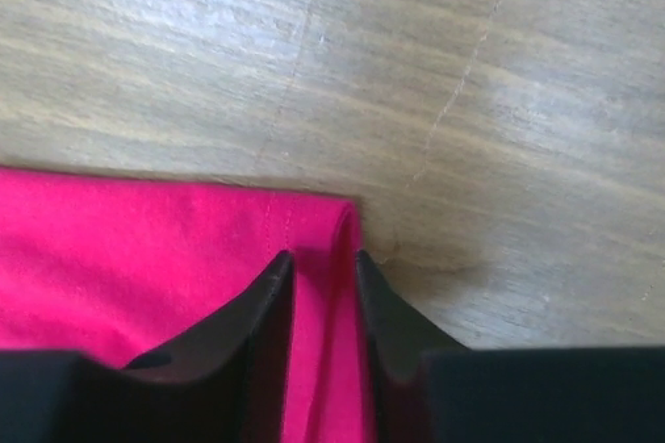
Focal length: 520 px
### Is the pink-red cloth at [100, 268] left or right of the gripper, and by how much? Use cm.
left 7.6

### Tell me how much farther the gripper must advance to line up with the pink-red cloth at [100, 268]. Use cm. Number only.
1.2

